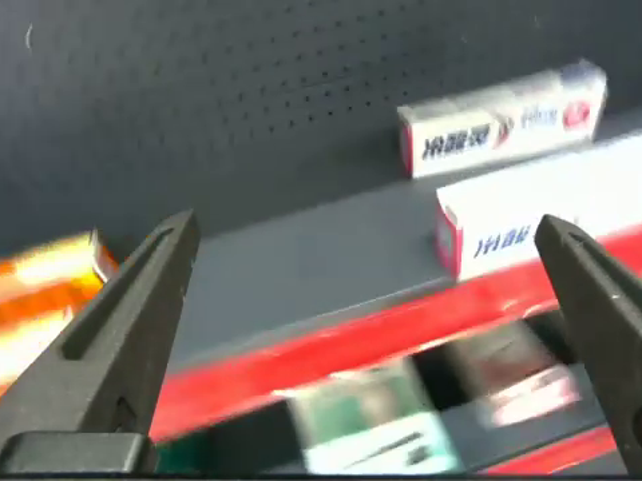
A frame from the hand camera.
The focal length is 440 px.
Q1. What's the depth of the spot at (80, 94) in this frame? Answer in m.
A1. 0.455 metres

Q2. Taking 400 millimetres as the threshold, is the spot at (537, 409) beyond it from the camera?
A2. yep

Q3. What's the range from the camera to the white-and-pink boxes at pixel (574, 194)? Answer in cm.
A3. 28.5 centimetres

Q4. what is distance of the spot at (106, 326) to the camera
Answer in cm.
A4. 9.1 centimetres

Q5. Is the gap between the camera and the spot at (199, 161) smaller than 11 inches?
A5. nope

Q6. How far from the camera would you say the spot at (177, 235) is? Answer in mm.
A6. 121 millimetres

